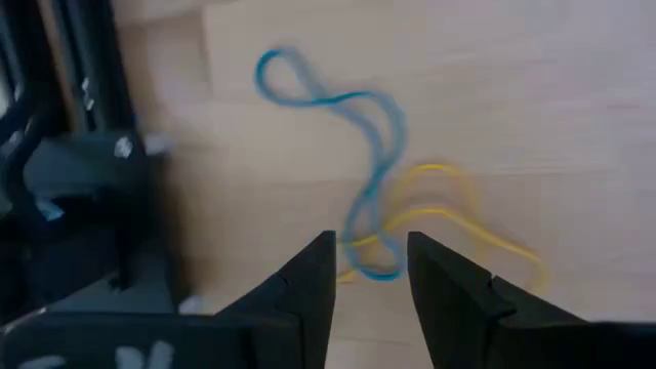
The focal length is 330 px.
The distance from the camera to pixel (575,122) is 0.137 m.
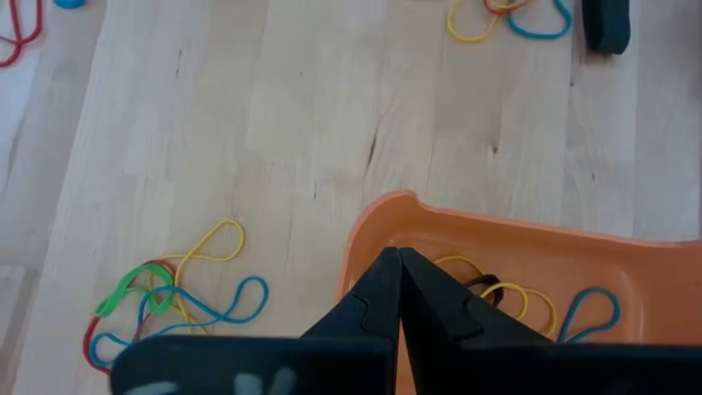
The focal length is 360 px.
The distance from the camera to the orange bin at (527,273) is 0.241 m.
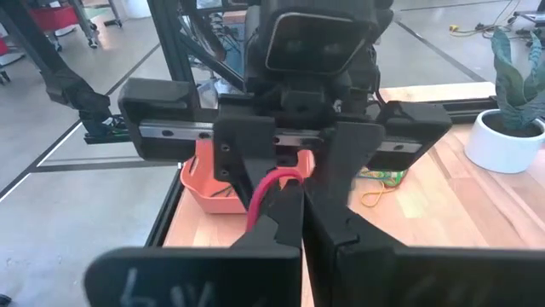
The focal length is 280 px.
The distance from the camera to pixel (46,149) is 2.280 m.
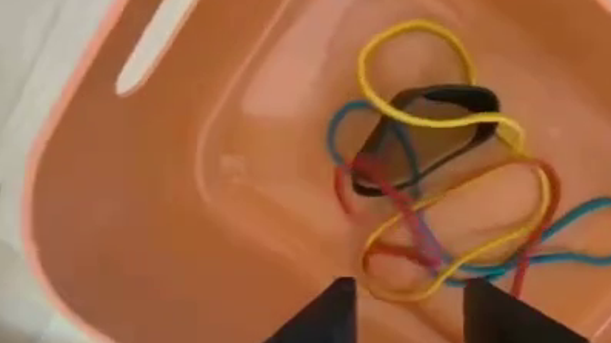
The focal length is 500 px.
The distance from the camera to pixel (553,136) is 0.180 m.
